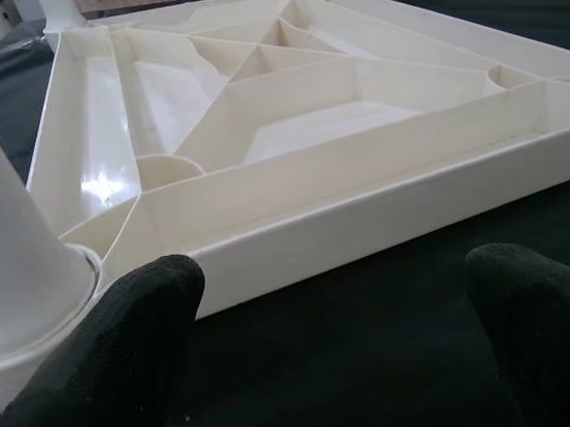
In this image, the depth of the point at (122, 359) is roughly 6.7 cm.
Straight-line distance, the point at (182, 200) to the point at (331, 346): 8.9 cm.
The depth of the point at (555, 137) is 18.5 cm.
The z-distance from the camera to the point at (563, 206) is 19.9 cm.
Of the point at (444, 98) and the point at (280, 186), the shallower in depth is the point at (280, 186).
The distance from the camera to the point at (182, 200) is 18.8 cm.
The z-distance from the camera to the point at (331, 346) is 15.5 cm.
